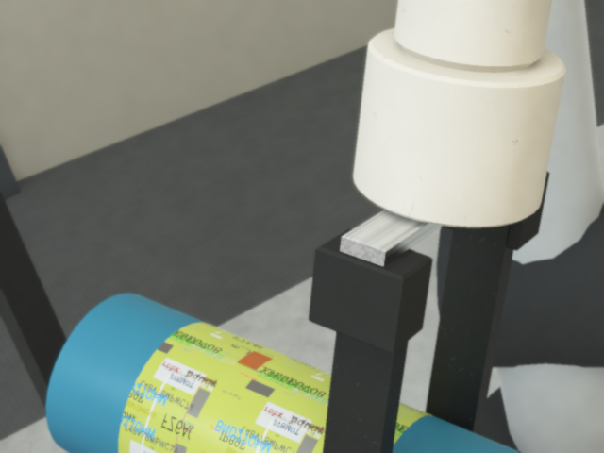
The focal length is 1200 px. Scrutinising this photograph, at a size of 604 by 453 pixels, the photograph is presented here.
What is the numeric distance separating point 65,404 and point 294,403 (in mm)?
103

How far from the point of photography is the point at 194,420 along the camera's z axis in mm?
474

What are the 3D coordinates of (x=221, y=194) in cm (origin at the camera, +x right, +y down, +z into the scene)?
(-21.3, -8.4, 317.9)

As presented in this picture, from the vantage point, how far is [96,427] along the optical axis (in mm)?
497

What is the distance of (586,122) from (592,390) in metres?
0.185

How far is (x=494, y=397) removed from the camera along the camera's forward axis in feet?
2.949

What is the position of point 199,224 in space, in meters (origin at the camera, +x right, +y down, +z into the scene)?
(-0.262, -0.006, 3.080)

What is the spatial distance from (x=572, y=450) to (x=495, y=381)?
0.155 metres

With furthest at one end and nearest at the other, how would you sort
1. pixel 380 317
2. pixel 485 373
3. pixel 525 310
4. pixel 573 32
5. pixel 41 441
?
pixel 41 441, pixel 525 310, pixel 573 32, pixel 485 373, pixel 380 317

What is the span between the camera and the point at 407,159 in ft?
1.251

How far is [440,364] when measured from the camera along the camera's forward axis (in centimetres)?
48.6

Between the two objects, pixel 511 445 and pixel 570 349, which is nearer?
pixel 570 349

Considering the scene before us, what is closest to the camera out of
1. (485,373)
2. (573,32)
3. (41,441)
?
(485,373)

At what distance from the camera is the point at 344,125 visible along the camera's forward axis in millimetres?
3330

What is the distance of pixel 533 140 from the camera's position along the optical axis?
1.250ft

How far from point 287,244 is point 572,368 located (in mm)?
2134

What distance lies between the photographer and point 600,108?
307.5 cm

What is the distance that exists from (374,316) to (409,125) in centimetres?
6.1

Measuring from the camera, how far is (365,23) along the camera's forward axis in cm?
369.9

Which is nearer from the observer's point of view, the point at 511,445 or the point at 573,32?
the point at 573,32

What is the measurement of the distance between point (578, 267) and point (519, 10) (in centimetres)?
38.9

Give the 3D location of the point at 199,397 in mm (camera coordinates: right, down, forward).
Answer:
(-41, 68, 477)

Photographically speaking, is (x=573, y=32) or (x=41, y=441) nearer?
(x=573, y=32)
